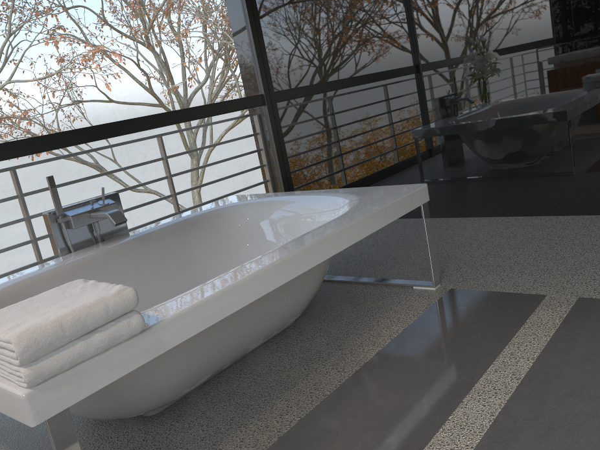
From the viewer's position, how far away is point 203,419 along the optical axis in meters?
2.00

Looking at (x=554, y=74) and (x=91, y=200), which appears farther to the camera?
(x=554, y=74)

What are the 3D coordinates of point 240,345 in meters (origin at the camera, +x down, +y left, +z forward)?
(0.47, 0.23, 2.23)

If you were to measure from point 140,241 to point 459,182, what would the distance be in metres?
2.15

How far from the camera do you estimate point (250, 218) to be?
313 cm

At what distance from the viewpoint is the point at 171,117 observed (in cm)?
392

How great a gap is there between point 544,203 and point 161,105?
48.8 ft

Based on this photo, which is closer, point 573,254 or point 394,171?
point 573,254

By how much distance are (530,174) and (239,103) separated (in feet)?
7.08

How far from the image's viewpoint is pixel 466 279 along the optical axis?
2.80 meters

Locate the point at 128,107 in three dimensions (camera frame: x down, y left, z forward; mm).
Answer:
(-1071, 1573, 5223)

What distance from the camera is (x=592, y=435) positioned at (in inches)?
60.6

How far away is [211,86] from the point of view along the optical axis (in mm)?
18578

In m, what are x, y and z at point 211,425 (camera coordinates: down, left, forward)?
(0.68, 0.30, 1.95)

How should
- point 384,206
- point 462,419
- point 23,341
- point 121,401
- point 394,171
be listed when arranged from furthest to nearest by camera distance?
point 394,171 → point 384,206 → point 121,401 → point 462,419 → point 23,341

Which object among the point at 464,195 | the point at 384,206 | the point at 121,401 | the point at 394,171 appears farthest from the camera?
the point at 394,171

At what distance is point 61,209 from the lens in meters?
2.72

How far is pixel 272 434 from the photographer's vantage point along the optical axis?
183 cm

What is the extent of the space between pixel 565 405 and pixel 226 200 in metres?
2.20

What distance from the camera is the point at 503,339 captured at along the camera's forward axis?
214cm

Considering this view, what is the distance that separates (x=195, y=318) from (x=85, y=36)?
16.4 metres

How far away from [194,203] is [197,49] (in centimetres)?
1301

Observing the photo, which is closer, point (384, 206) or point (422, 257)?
point (384, 206)
